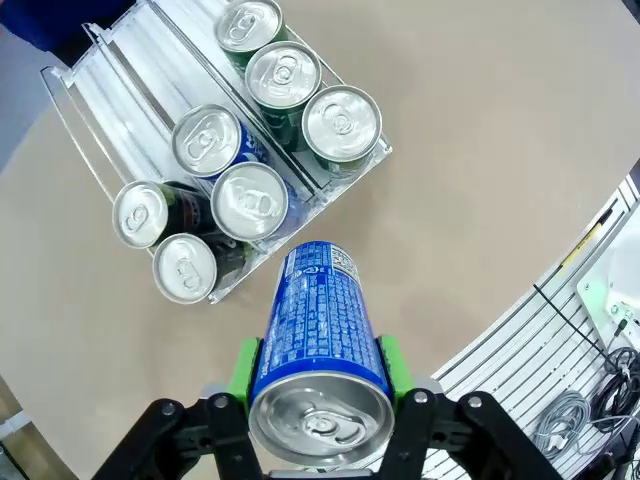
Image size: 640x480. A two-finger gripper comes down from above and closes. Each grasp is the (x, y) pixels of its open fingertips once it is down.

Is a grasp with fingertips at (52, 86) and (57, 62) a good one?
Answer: Yes

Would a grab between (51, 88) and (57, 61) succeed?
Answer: Yes

